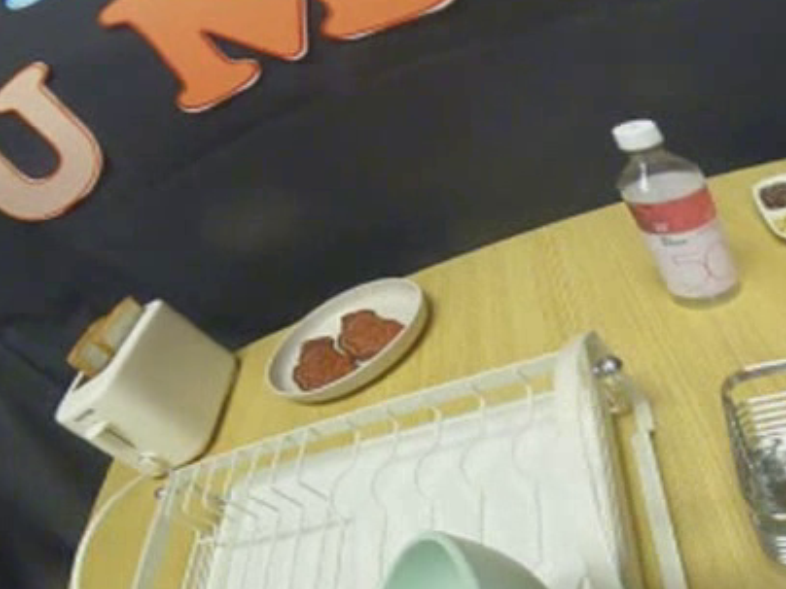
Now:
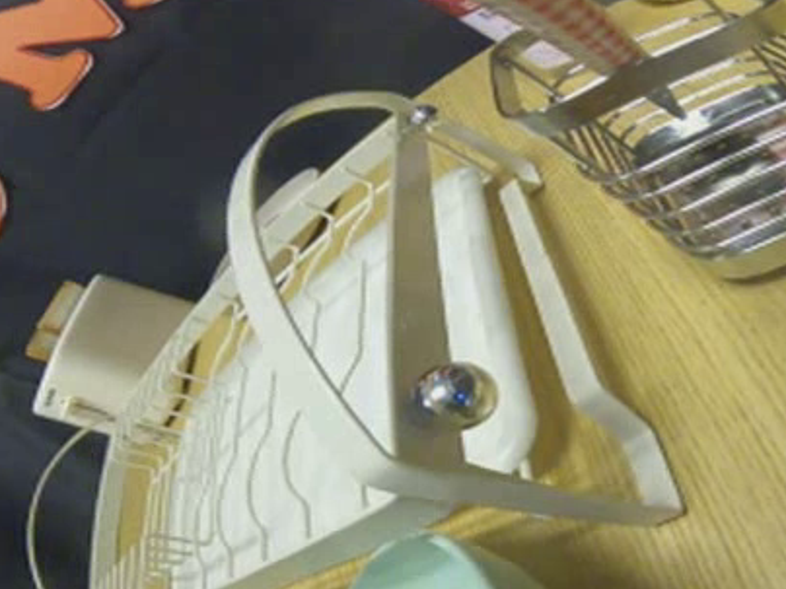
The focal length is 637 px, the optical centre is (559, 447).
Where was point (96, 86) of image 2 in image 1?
[244, 106]
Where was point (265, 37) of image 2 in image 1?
[413, 140]
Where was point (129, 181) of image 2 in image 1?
[215, 211]
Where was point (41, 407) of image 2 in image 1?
[69, 418]
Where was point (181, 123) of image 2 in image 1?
[294, 182]
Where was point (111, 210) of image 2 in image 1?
[183, 230]
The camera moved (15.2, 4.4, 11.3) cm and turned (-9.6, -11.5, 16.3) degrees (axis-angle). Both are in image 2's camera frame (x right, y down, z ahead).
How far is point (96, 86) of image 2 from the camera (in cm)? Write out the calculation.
Same point in image 1: (244, 106)
Lens distortion: too large to triangulate
Depth ≈ 49.5 cm
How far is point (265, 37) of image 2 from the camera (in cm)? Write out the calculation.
Same point in image 1: (413, 140)
Lens distortion: too large to triangulate
Depth ≈ 50.1 cm
